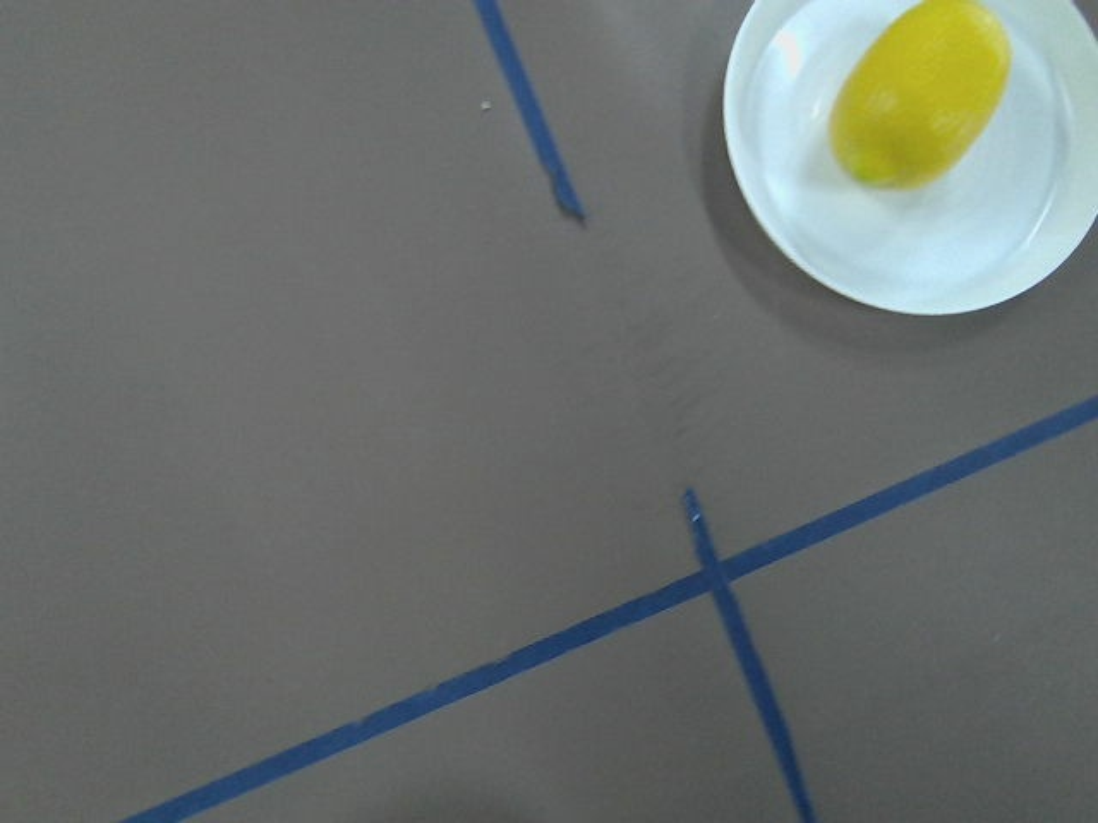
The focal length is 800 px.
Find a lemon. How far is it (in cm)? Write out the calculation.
Location: (920, 95)
Opposite edges: (868, 52), (976, 136)
Apparent size = √((976 − 868)² + (136 − 52)²) = 137 px
Physical size ≈ 6.0 cm
Distance = focal length × physical size ÷ apparent size = 800 × 6.0 ÷ 137 = 35.0 cm
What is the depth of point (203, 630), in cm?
33.9
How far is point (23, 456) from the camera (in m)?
0.340
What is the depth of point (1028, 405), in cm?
37.2
